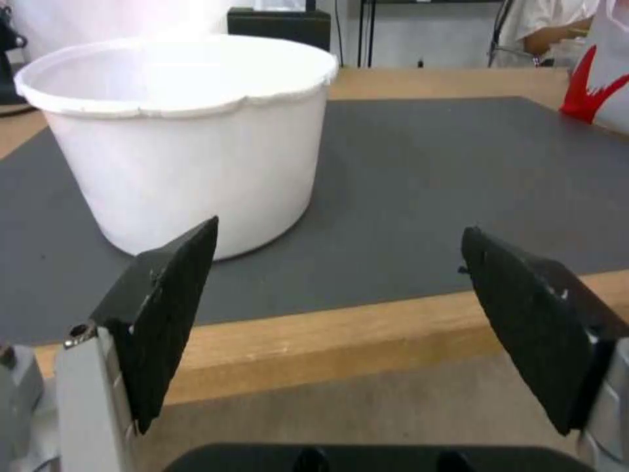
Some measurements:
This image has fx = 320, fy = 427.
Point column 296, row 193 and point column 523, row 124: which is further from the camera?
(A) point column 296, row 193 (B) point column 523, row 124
B
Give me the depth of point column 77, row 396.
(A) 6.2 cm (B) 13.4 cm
A
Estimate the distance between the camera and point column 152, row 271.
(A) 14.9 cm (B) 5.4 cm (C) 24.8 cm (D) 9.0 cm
D
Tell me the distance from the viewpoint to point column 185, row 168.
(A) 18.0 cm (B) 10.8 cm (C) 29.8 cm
A
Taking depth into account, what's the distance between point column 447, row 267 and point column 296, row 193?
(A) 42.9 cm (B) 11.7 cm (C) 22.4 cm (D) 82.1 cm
B
